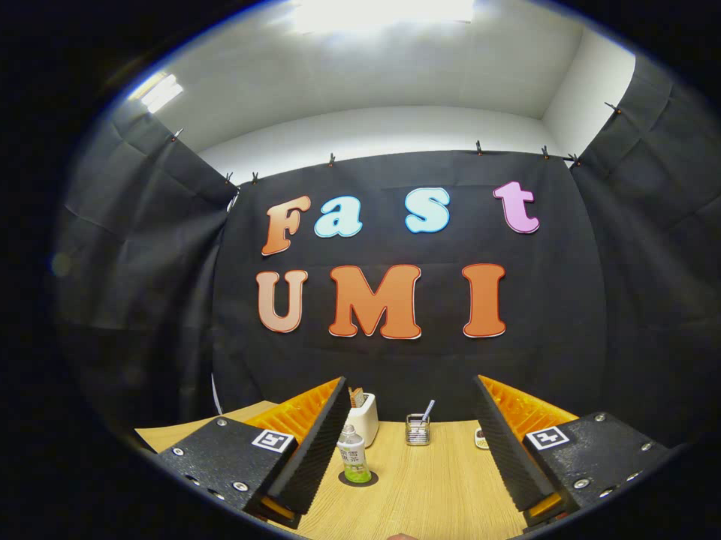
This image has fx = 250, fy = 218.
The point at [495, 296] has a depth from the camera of 74.3 cm.
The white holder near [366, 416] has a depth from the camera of 54.5 cm.
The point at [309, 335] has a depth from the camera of 93.4 cm.
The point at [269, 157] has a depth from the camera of 173.2 cm.
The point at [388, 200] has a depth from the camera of 102.2 cm.
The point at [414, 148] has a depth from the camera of 139.3 cm.
